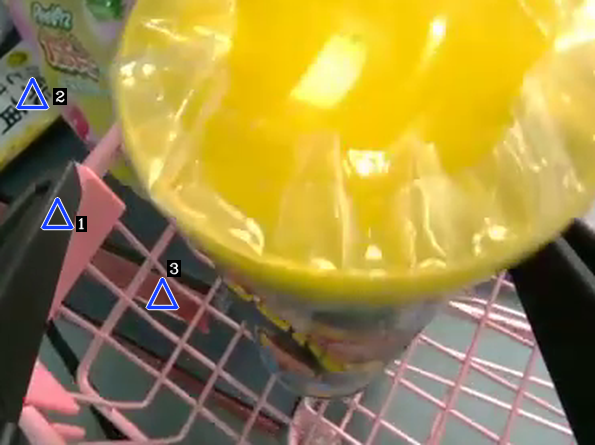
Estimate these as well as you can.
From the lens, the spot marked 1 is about 0.101 m away.
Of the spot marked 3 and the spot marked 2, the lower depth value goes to the spot marked 3.
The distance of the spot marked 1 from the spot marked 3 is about 0.312 m.
